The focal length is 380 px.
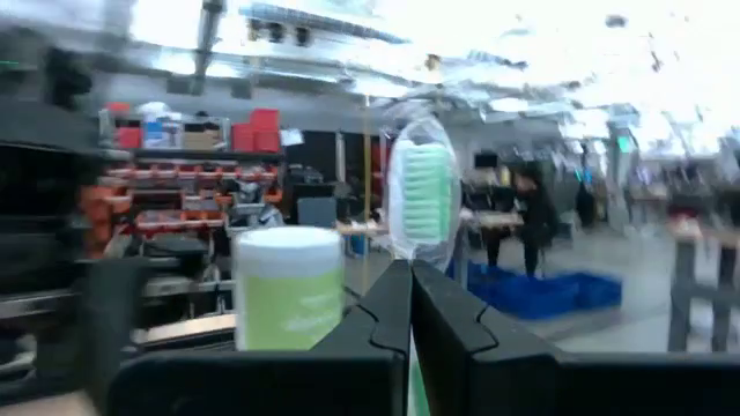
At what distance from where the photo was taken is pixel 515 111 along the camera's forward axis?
488.8 centimetres

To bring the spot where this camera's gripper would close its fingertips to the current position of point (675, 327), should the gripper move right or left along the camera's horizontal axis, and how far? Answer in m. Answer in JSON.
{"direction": "right", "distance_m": 1.653}

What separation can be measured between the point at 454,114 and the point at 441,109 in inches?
8.00

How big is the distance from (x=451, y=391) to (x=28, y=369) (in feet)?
2.032

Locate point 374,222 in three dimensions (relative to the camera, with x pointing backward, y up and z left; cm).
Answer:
(-240.9, -8.5, -1.4)

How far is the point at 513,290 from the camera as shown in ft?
9.548

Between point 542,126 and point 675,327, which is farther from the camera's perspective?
point 542,126

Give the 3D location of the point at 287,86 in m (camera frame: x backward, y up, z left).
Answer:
(-4.653, 1.540, 1.056)

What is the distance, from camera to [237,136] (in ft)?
6.798

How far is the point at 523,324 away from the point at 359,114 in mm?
3302

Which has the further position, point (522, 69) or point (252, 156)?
point (522, 69)

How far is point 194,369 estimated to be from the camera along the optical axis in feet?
0.113

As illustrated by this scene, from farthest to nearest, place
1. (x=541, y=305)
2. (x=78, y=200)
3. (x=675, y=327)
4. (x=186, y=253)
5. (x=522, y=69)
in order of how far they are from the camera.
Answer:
(x=522, y=69)
(x=541, y=305)
(x=675, y=327)
(x=186, y=253)
(x=78, y=200)

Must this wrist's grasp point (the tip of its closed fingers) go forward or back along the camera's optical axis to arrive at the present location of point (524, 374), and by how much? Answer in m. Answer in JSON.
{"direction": "back", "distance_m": 0.068}

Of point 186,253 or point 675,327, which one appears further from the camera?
point 675,327

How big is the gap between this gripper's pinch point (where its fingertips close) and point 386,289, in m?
0.028

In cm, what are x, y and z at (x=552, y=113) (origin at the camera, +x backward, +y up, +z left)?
(-481.0, 123.7, -233.5)

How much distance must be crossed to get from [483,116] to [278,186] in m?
3.646

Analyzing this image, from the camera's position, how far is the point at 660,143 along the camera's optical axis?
14.735ft

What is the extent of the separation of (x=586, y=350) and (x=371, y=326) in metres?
2.746

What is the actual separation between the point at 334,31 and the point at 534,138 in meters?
2.884

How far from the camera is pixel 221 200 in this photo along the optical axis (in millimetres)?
2019

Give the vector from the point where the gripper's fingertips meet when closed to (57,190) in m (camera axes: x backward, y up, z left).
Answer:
(-0.066, 0.028, 0.160)

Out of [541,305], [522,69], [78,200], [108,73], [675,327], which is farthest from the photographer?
[522,69]

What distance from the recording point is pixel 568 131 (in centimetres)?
481.6

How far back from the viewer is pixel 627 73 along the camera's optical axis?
444.0cm

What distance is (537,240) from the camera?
3.220 m
